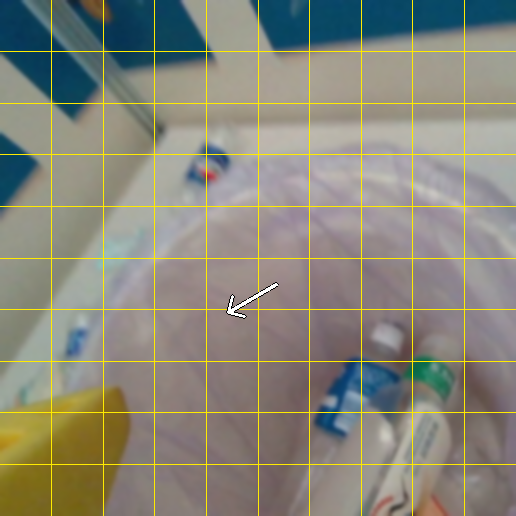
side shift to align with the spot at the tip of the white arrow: left: 7.5 cm
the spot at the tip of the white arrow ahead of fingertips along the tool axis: 20.1 cm
